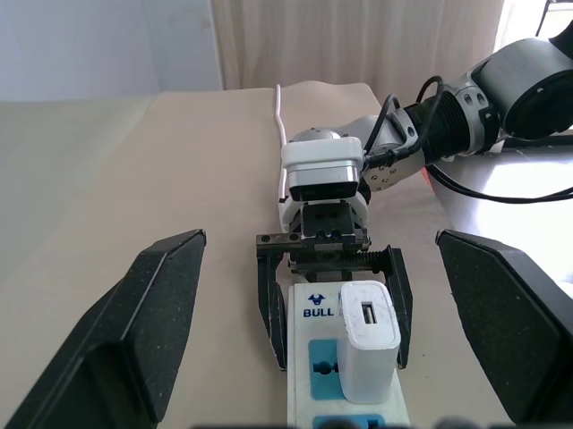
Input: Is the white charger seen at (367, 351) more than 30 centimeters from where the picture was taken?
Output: No.
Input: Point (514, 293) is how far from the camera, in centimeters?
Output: 7
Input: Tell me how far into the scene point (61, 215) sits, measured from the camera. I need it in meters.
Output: 0.38
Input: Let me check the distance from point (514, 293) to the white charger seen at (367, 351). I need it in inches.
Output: 4
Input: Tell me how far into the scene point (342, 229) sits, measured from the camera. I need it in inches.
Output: 9
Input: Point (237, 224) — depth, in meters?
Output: 0.35
